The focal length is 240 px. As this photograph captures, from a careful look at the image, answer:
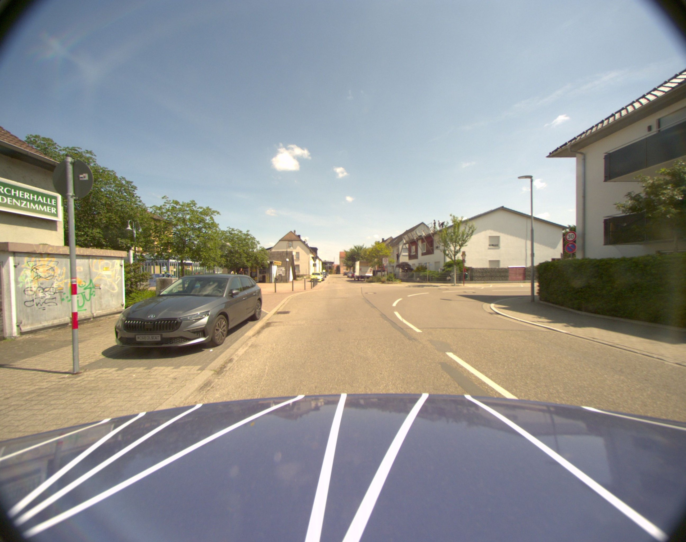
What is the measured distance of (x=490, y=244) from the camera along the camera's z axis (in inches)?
1122

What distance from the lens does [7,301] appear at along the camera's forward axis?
525 cm

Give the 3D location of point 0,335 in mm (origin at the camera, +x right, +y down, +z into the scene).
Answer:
(-7450, 1339, 5220)

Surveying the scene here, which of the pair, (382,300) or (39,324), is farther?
(382,300)

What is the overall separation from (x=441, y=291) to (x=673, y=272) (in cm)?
1217

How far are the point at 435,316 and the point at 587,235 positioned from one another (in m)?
11.1

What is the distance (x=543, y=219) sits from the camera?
92.8 ft

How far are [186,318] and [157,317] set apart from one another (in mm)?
445

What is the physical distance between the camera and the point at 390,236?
7845cm

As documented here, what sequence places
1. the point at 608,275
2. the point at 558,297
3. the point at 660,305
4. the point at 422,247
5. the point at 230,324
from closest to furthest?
the point at 230,324, the point at 660,305, the point at 608,275, the point at 558,297, the point at 422,247

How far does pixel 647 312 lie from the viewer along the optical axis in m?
6.63

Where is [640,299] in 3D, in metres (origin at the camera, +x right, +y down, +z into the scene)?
(8.25, 0.71, 6.71)

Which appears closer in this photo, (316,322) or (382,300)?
(316,322)

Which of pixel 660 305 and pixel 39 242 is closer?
pixel 660 305

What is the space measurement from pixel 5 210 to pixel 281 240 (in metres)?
51.6

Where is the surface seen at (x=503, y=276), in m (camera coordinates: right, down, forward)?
(17.05, 0.32, 25.80)

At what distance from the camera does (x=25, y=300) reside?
5.54 meters

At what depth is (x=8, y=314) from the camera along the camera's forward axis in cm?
526

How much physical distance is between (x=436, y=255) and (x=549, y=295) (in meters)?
20.9

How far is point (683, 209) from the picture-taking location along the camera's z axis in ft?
20.9

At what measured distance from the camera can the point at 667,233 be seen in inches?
262

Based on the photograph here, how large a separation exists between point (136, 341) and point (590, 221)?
19070mm

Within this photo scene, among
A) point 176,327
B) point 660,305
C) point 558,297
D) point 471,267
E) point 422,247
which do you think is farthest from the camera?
point 422,247
